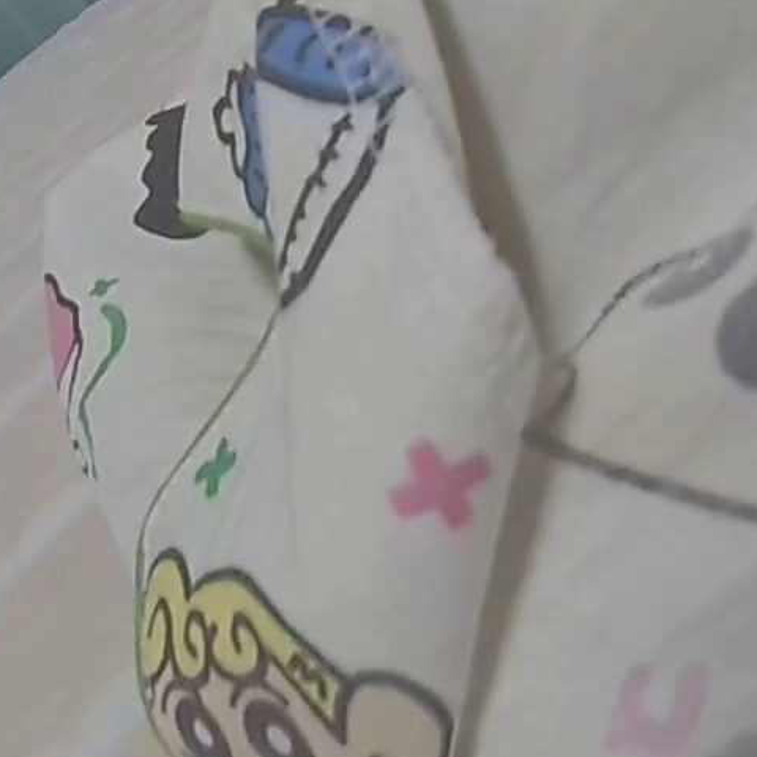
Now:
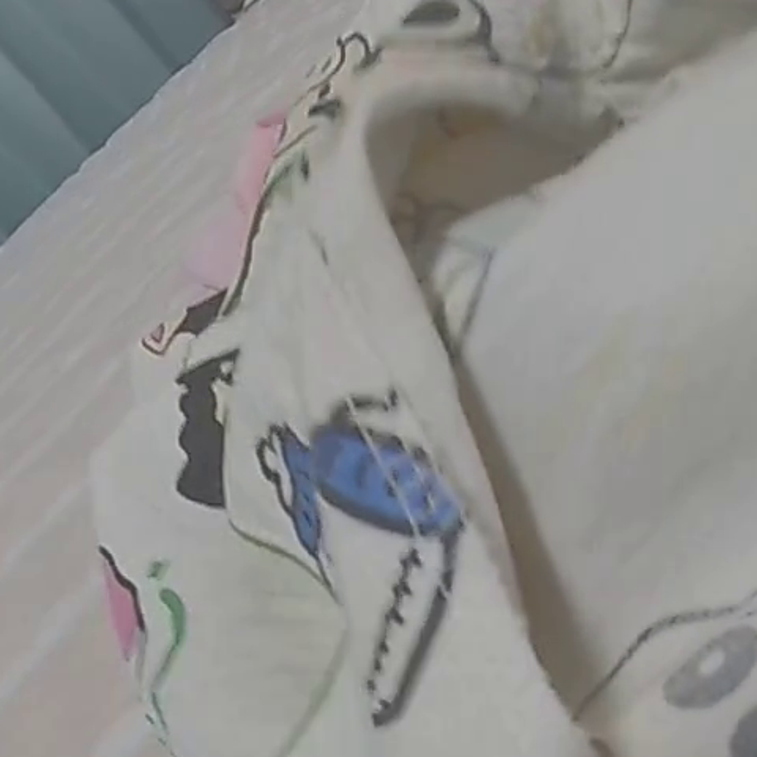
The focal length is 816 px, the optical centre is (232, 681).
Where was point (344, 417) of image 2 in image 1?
[292, 1]
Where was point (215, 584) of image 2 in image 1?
[162, 299]
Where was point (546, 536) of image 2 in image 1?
[515, 159]
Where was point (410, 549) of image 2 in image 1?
[344, 116]
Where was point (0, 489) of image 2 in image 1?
out of view
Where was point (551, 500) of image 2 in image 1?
[522, 117]
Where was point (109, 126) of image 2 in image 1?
out of view
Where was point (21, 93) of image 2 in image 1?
out of view
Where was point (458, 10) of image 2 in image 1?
out of view
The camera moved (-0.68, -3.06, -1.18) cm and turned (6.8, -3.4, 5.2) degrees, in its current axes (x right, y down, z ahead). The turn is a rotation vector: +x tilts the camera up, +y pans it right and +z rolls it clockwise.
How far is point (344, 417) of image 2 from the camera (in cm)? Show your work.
In image 1: (292, 1)
Lens distortion: too large to triangulate
Depth ≈ 8.5 cm
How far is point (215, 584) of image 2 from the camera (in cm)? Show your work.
In image 1: (162, 299)
Lens distortion: too large to triangulate
Depth ≈ 15.3 cm
